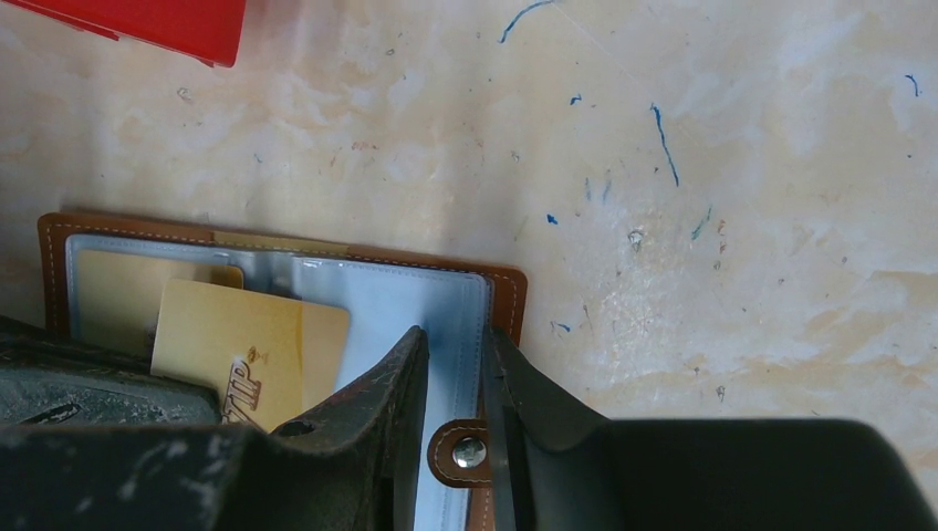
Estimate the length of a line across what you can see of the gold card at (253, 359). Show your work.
Actual span ≈ 5.4 cm
Opposite edges: (156, 341), (337, 376)
Apparent span = √((337 − 156)² + (376 − 341)²) = 184 px
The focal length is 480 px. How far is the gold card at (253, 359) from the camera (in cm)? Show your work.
Depth = focal length × actual span ÷ apparent span = 480 × 5.4 ÷ 184 = 14.1 cm
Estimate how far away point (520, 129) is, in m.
0.142
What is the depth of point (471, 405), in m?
0.155
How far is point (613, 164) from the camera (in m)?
0.141
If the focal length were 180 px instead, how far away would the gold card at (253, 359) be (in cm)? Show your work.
Depth = focal length × actual span ÷ apparent span = 180 × 5.4 ÷ 184 = 5.3 cm
